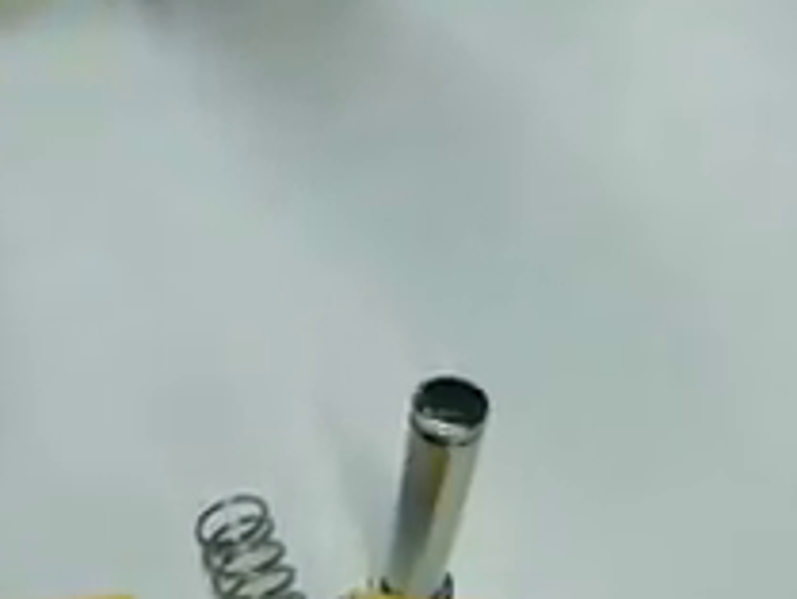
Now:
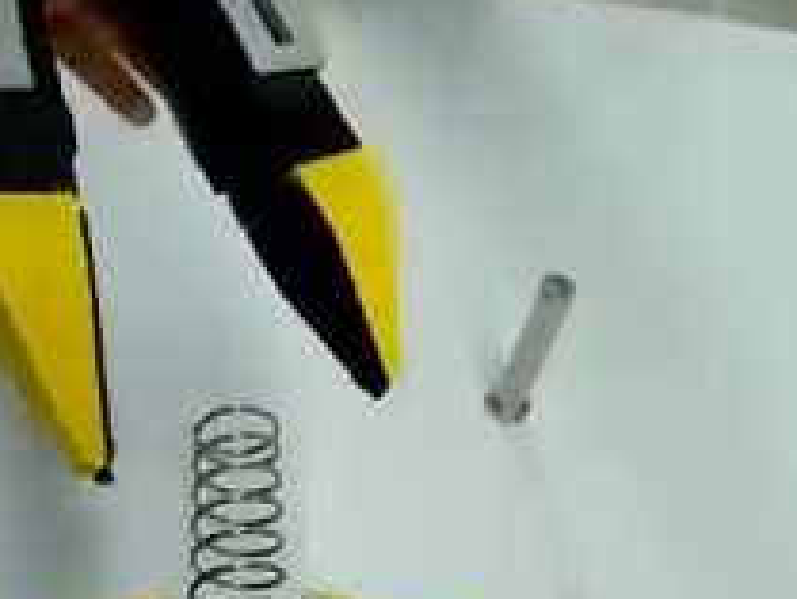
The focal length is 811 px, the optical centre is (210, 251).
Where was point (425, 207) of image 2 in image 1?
[250, 246]
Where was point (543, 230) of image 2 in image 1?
[439, 242]
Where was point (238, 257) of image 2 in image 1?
out of view
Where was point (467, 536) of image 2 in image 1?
out of view
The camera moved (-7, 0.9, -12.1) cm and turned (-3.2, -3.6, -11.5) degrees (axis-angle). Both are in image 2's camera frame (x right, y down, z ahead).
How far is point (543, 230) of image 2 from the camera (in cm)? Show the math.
In image 1: (439, 242)
Lens distortion: too large to triangulate
Estimated depth ≈ 35.4 cm
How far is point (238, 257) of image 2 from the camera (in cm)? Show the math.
In image 1: out of view, so can't triangulate
Estimated depth ≈ 33.0 cm
